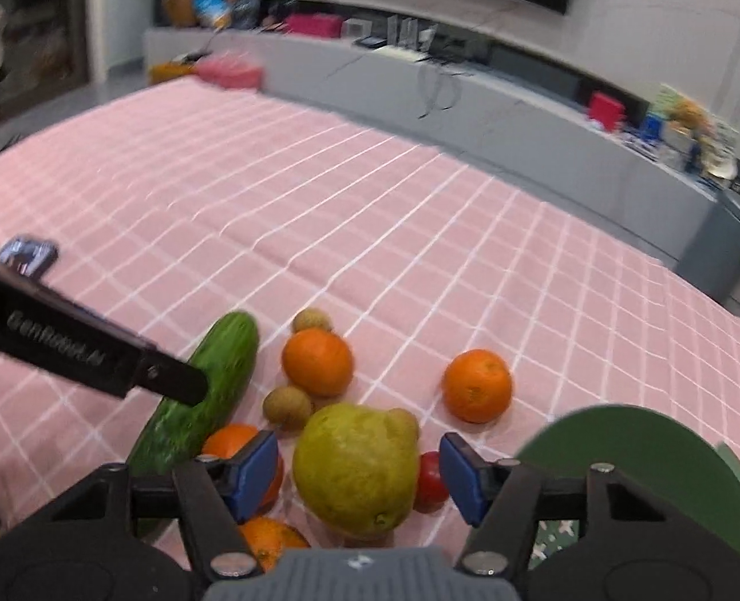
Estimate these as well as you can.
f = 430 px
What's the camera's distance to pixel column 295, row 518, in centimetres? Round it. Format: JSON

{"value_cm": 21}

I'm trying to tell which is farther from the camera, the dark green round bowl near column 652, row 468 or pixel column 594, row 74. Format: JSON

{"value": "pixel column 594, row 74"}

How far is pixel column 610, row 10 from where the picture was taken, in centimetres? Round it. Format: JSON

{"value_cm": 120}

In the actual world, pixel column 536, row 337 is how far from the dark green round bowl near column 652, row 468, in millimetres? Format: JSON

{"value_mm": 162}

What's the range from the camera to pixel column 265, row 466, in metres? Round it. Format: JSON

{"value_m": 0.11}

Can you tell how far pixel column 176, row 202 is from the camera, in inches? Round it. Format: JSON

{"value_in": 16}

